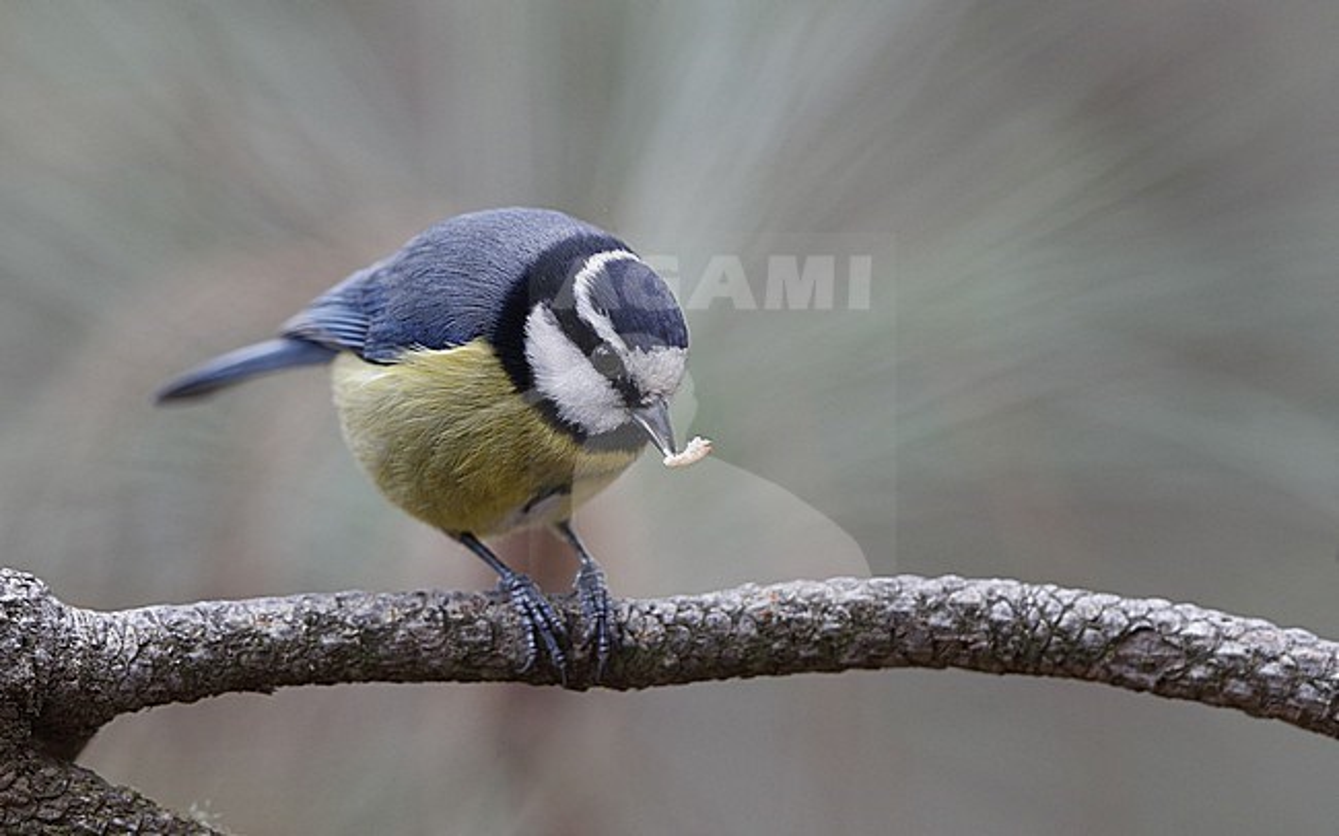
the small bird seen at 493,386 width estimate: 5.1 centimetres.
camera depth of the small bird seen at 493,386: 32.0 centimetres.
